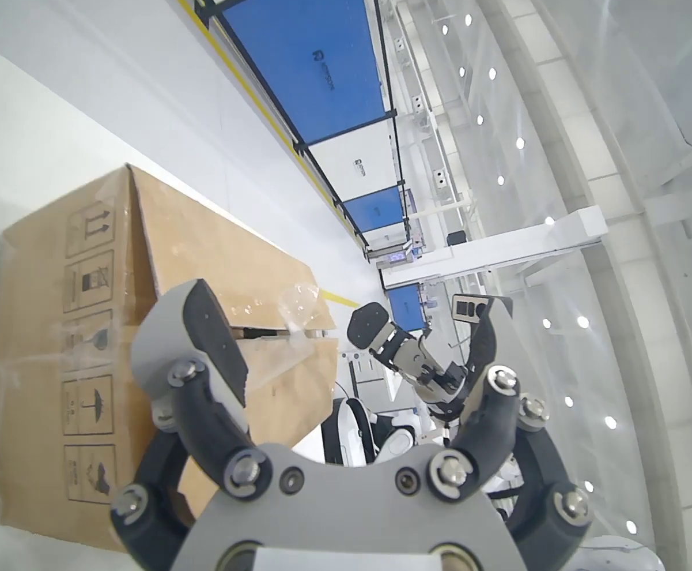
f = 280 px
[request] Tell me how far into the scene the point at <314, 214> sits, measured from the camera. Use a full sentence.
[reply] Along the camera's viewing axis, the point at <314, 214> is 3295 millimeters out.
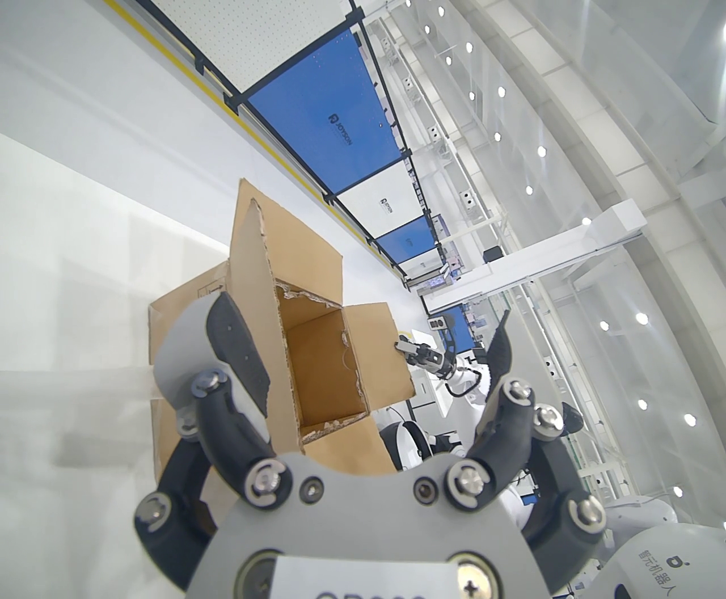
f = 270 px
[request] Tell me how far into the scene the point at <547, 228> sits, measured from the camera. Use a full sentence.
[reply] Along the camera's viewing axis, the point at <547, 228> is 7831 millimeters out.
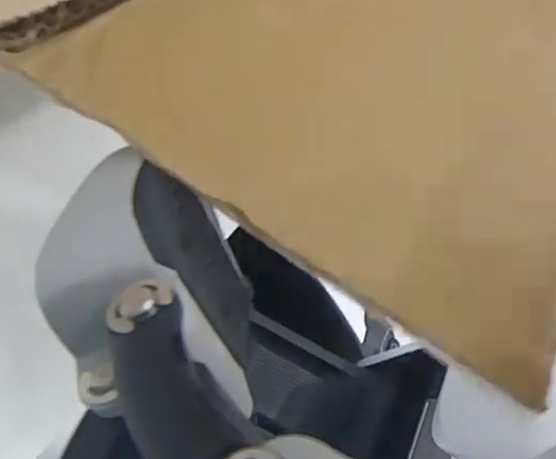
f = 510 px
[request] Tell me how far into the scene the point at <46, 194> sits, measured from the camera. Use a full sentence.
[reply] Along the camera's viewing axis, the point at <46, 194> is 283 millimeters out.
